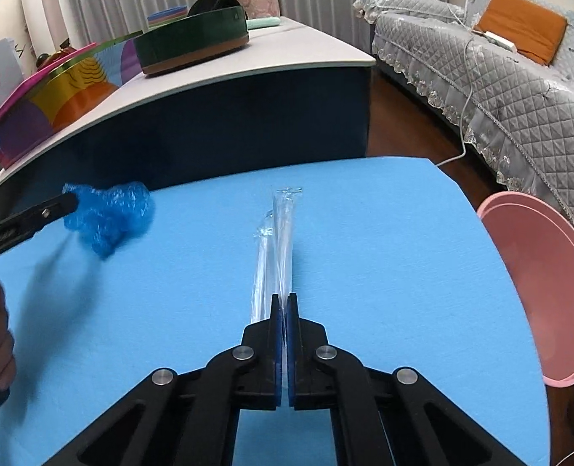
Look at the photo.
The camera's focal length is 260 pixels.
**Question:** For this image, is the spot at pixel (70, 341) less than 2 inches away from the camera?
**Answer:** No

**Question:** Checking: how far is the spot at pixel (324, 323) from my camera right now?
**Answer:** 5.7 inches

**Question:** How far would I have to move to get from the spot at pixel (209, 271) to the spot at pixel (324, 323) in a straight line?
**Answer:** 3.5 inches

**Question:** For the spot at pixel (471, 332) and the spot at pixel (368, 190), whose distance to the camera is larger?
**Answer:** The spot at pixel (368, 190)

